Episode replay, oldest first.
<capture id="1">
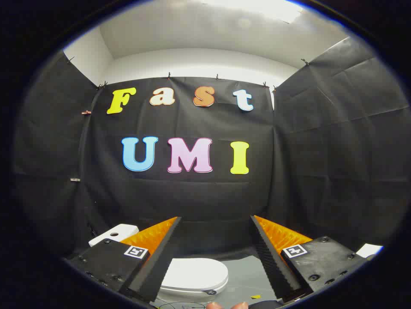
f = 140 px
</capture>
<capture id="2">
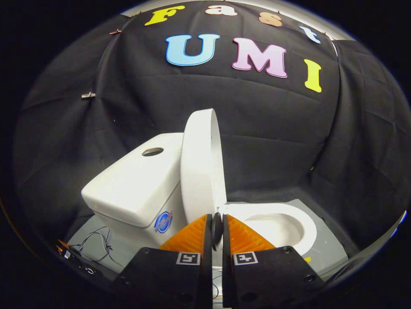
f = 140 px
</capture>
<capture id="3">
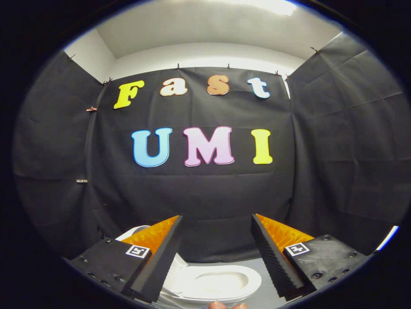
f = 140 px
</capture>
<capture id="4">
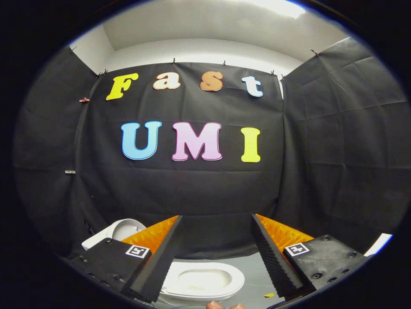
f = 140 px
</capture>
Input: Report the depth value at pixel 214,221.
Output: 92.0 cm
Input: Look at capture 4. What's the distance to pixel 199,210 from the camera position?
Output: 91.7 cm
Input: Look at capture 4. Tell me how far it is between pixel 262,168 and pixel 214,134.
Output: 46.0 cm
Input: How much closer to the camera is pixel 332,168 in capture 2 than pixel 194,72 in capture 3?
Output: 40.2 cm
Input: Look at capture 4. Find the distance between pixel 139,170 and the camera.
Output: 91.3 cm
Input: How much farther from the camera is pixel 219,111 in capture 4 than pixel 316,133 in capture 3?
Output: 27.7 cm
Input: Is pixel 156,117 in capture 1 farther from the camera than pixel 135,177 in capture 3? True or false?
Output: true
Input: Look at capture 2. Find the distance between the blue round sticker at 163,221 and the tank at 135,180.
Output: 7.6 cm
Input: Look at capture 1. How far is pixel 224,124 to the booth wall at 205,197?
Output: 70.2 cm
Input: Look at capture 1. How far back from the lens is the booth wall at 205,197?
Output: 102.7 cm
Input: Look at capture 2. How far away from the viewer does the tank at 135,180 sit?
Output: 17.4 cm
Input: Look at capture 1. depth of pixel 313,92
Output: 70.8 cm
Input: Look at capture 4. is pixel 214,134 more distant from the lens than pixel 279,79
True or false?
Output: false
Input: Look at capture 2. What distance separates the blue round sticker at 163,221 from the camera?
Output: 17.1 cm
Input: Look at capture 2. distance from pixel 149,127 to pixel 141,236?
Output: 80.7 cm
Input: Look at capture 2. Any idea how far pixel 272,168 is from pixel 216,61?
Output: 89.1 cm
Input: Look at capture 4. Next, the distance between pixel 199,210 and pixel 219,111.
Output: 85.9 cm
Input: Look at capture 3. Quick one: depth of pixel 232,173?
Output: 94.8 cm
